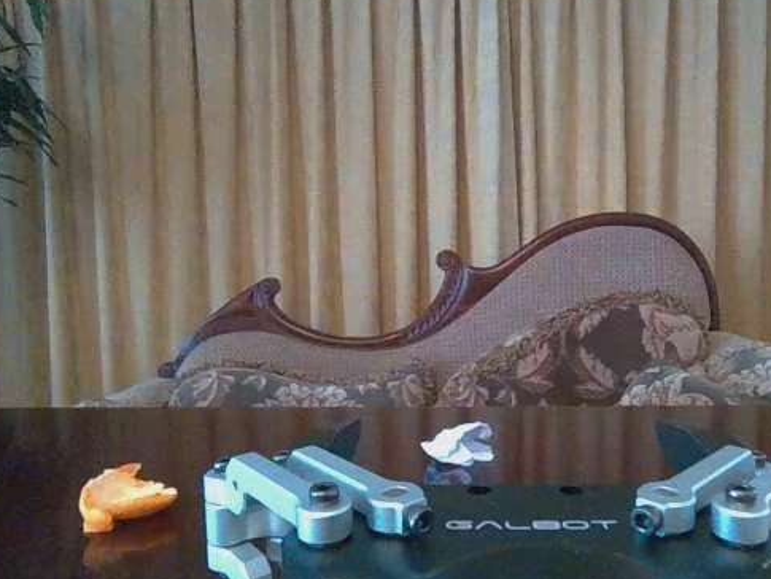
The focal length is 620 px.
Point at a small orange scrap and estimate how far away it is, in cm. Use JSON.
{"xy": [124, 495], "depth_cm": 43.4}
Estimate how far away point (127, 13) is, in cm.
237.3
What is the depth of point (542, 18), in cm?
235.2
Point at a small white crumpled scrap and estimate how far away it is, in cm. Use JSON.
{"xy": [458, 444], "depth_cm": 52.7}
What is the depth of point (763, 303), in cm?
240.7
